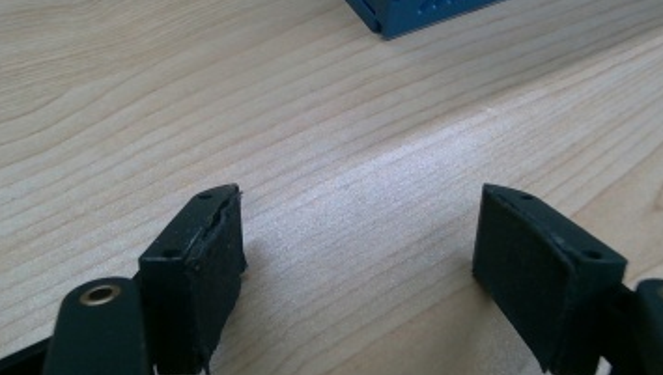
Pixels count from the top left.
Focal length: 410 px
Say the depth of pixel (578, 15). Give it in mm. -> approx. 160 millimetres
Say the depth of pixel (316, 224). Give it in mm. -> approx. 112 millimetres
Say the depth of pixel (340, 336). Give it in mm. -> approx. 97 millimetres
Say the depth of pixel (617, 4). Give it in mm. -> approx. 163 millimetres
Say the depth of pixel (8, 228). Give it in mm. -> approx. 110 millimetres
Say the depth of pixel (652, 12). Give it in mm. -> approx. 161 millimetres
